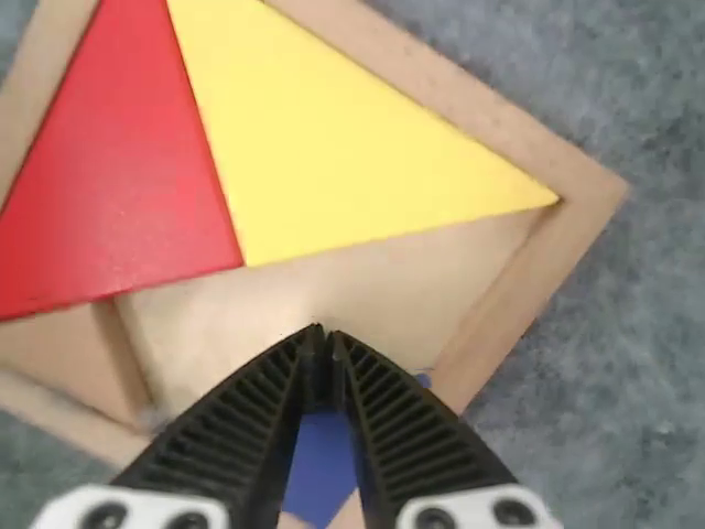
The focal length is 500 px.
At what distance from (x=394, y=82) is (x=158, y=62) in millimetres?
49

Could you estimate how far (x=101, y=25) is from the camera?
100 mm

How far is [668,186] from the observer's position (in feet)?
0.369

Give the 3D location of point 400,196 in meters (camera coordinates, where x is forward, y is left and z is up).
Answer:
(0.109, -0.008, 0.015)

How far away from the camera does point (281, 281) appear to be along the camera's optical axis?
11.8 centimetres

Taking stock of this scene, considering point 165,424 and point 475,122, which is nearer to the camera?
point 475,122

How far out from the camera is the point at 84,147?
106 millimetres

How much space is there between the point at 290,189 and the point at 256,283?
0.082 ft

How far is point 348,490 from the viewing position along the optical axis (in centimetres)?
13.0

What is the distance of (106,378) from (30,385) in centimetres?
1.9

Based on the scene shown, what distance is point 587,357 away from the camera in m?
0.121

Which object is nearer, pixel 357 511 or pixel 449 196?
pixel 449 196

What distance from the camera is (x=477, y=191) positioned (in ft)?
0.356

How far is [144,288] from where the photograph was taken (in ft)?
0.373

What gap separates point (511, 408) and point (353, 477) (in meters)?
0.044

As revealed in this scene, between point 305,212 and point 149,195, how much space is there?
34 mm

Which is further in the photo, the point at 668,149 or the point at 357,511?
the point at 357,511

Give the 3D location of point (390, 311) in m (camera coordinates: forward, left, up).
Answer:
(0.119, -0.006, -0.011)

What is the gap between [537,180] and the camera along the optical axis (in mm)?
107

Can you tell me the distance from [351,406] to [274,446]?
0.020 meters

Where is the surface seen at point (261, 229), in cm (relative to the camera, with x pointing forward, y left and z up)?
(11.0, 2.3, 0.8)
